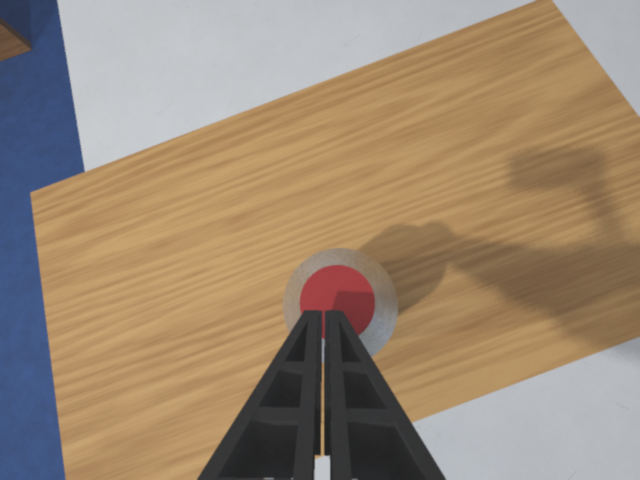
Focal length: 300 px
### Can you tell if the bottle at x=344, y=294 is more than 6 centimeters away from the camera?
Yes

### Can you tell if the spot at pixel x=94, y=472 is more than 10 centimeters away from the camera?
Yes

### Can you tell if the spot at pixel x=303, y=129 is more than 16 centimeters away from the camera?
Yes

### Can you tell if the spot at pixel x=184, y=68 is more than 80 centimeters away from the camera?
No

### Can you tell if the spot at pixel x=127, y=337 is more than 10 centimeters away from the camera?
Yes

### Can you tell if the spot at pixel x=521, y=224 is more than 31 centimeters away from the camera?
No

